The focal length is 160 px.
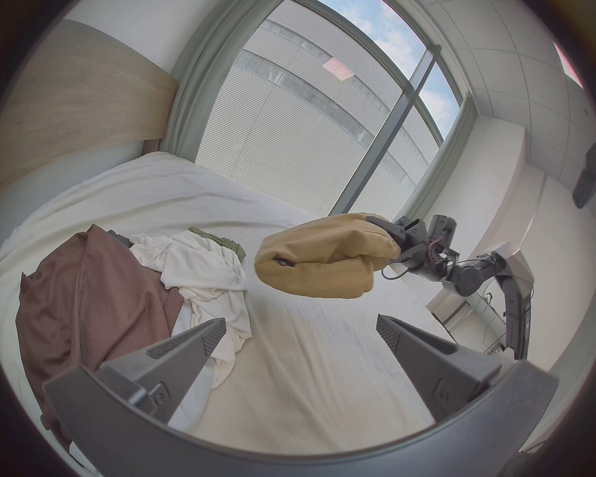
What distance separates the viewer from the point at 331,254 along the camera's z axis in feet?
0.595

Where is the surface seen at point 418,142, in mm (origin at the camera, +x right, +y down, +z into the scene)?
(1296, -1040, 1311)

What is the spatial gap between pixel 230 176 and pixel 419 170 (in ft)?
6.480

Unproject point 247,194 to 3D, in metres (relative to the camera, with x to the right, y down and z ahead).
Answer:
(-0.303, -0.266, 0.914)

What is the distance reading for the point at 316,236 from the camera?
0.575ft

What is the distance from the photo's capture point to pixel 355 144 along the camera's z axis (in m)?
1.290

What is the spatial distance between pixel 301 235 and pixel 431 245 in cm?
23.9

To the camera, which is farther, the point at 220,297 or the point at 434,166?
the point at 434,166

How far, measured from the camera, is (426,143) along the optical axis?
1338 mm

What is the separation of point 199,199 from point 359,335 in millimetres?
747

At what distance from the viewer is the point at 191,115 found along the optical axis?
731 mm

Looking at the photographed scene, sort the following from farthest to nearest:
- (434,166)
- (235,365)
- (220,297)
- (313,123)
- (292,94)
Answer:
(434,166), (313,123), (292,94), (220,297), (235,365)

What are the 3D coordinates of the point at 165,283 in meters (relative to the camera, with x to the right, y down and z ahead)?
(-0.230, 0.078, 0.224)

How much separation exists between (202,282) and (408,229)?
373 millimetres

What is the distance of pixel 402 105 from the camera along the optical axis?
3.515ft

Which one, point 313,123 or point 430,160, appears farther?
point 430,160

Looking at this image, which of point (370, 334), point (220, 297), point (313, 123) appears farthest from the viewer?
point (313, 123)

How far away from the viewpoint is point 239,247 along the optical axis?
0.433 metres

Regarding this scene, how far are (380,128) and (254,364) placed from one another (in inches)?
73.14

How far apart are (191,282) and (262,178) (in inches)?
43.93

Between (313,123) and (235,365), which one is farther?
(313,123)

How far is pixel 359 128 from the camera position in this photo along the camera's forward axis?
120.9 centimetres

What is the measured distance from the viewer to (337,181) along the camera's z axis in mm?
1446
